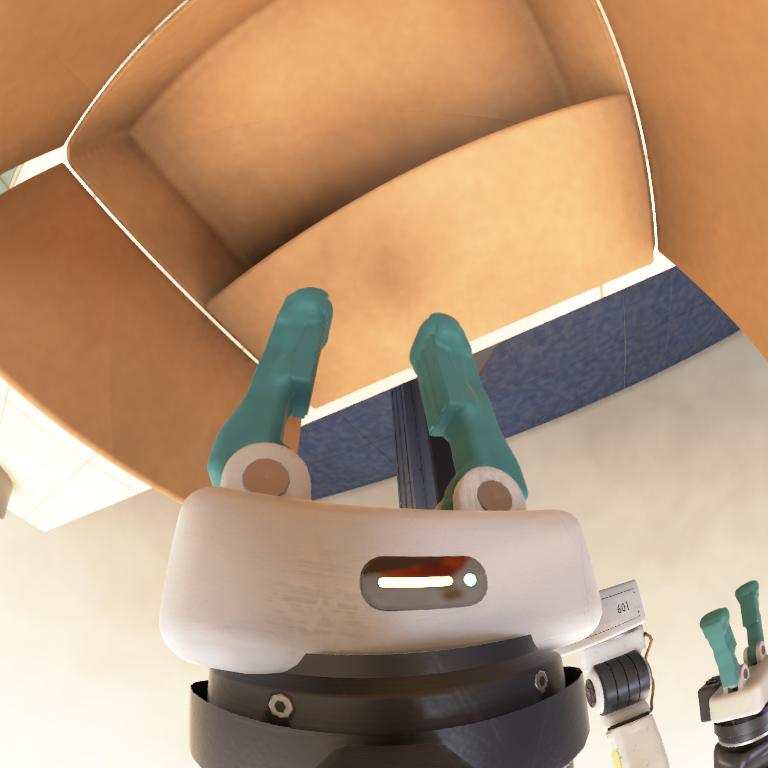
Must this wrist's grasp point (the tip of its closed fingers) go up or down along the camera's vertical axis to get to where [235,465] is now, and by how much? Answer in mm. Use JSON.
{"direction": "down", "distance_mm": 36}

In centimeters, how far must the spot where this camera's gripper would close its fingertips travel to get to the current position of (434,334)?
2.2

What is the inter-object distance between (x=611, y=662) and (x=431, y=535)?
66.7 centimetres

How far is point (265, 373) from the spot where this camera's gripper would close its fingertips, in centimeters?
4.9

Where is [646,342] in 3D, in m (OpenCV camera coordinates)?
(1.302, -0.206, 1.381)

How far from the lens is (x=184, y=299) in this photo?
0.471ft

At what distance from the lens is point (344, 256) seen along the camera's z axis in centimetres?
13.6

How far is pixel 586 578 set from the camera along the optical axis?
0.157 feet

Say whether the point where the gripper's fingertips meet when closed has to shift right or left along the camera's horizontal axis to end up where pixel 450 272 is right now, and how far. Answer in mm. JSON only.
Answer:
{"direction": "right", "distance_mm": 33}

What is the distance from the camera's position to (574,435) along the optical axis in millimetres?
1651

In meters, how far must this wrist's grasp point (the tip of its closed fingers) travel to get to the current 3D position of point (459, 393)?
0.042

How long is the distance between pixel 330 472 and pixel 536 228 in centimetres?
204.5

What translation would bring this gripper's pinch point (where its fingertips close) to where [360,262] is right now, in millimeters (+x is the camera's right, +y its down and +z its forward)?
(-6, -31, 17)

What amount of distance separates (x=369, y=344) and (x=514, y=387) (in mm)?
1529

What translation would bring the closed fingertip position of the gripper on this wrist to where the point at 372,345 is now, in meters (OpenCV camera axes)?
(-0.002, 0.001, 0.050)

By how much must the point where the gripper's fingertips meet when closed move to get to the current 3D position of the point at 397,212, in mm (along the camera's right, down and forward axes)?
(9, -46, 2)

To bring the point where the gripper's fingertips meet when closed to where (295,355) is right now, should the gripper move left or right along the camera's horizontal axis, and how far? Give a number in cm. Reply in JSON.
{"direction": "left", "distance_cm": 2.0}

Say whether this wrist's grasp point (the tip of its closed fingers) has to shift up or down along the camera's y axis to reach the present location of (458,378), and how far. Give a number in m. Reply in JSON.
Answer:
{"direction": "down", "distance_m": 0.018}

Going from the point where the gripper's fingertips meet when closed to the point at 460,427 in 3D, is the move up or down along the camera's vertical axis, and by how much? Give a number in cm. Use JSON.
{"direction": "down", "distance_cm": 3.2}

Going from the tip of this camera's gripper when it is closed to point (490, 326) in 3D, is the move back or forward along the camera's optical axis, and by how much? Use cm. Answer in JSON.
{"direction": "forward", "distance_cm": 4.4}
